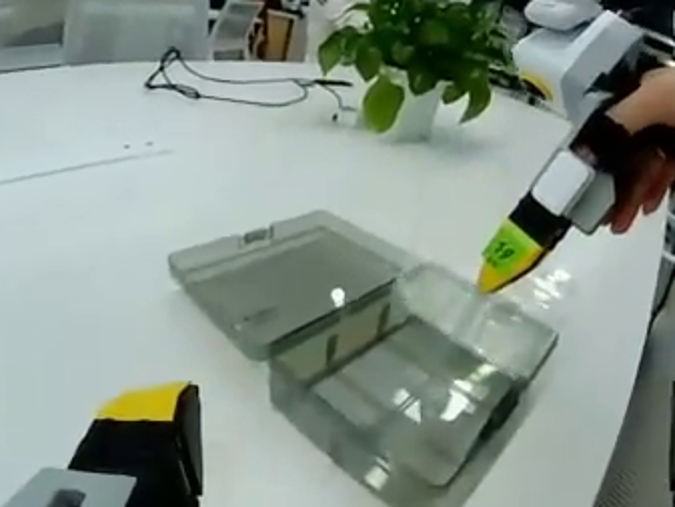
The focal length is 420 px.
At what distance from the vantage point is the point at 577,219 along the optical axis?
0.20 metres

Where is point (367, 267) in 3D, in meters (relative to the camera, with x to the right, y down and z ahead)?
(0.024, 0.011, 0.336)

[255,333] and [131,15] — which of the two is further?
[131,15]

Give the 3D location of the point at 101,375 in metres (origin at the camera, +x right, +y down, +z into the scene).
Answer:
(-0.150, 0.078, 0.226)

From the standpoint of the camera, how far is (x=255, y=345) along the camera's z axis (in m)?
0.23

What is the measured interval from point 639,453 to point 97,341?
37.2cm

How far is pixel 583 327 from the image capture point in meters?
0.34

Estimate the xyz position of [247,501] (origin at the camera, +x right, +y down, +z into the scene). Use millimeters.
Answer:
(-52, 125, 184)

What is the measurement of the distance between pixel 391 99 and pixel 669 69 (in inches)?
21.08

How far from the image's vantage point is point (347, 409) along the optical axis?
246 millimetres

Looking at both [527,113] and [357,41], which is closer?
[357,41]

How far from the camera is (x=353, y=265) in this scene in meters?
0.34

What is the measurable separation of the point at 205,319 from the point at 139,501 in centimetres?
23.5

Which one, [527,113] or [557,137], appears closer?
[557,137]

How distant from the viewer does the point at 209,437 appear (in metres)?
0.21

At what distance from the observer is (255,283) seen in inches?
11.61

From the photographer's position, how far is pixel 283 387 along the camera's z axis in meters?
0.22

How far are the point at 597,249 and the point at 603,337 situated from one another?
0.718ft

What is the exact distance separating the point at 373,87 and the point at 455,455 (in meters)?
0.59

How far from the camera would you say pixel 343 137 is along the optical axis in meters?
0.70

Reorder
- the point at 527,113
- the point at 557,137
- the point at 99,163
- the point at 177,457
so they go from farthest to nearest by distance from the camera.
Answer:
1. the point at 527,113
2. the point at 557,137
3. the point at 99,163
4. the point at 177,457

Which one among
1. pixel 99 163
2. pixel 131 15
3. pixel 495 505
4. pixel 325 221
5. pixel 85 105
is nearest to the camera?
pixel 495 505

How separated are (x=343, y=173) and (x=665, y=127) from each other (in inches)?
16.69
